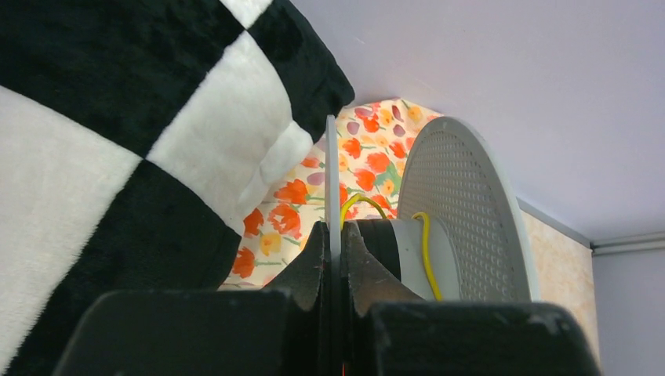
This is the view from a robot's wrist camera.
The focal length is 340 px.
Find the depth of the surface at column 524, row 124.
about 0.530 metres
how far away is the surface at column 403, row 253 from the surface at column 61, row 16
about 0.233 metres
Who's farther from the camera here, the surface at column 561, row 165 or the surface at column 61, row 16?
the surface at column 561, row 165
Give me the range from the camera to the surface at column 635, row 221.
about 0.686 metres
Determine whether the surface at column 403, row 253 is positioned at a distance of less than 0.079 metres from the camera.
nope
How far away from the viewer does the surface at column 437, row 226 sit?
about 0.178 metres
